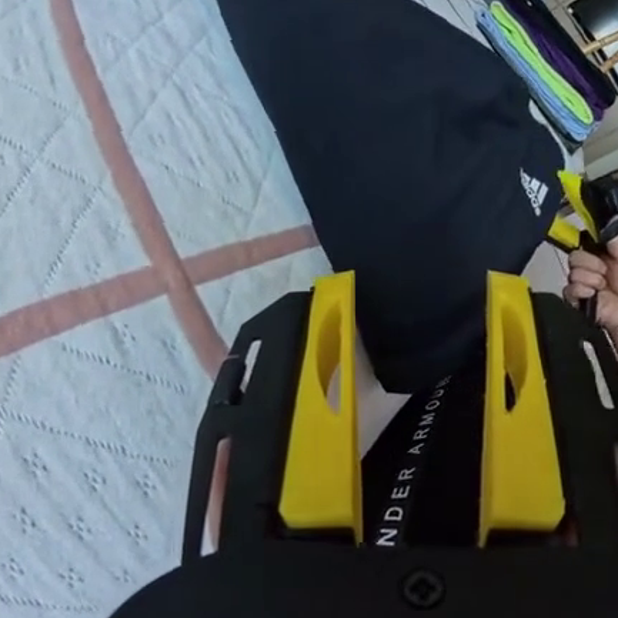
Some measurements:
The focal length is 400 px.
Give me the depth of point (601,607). ~1.5 inches.
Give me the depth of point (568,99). ~34.7 inches.
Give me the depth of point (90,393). ~6.8 inches.
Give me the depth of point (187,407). ~7.8 inches.
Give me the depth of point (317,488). ~2.8 inches.
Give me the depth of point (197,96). ~10.0 inches.
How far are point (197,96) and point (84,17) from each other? ~4.1 inches.
